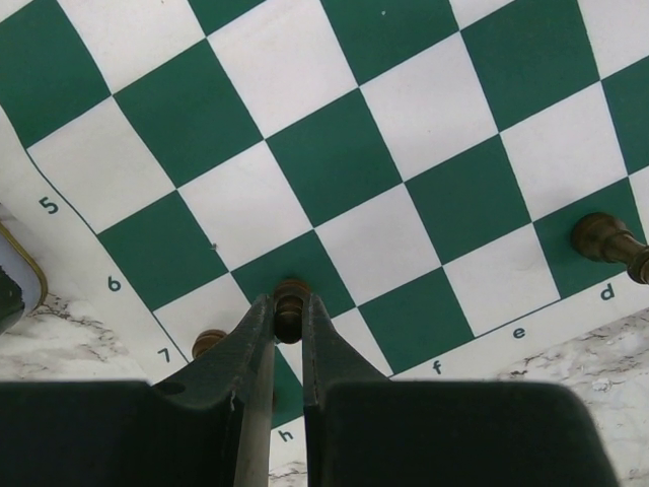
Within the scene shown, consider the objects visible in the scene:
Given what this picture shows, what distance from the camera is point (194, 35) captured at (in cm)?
14.2

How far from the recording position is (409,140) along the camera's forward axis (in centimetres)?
15.6

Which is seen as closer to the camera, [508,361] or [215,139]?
[215,139]

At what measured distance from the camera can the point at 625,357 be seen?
0.191m

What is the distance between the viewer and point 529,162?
6.31 inches

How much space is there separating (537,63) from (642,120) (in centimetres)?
4.4

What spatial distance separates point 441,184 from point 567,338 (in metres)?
0.088

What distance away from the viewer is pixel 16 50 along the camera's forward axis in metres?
0.142

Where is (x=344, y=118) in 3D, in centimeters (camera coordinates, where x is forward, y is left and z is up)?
(15.3, -0.7, 4.3)

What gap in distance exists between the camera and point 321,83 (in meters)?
0.149

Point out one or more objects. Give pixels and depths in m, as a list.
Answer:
- small dark pawn (289,294): 0.159 m

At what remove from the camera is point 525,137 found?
15.7 centimetres

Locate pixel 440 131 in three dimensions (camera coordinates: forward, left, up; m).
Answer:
(0.156, -0.041, 0.039)

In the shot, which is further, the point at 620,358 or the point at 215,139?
the point at 620,358

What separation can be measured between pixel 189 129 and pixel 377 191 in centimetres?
7.0

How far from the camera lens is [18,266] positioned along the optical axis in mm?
160

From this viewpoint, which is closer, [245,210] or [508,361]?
[245,210]

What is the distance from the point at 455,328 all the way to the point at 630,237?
0.069 m
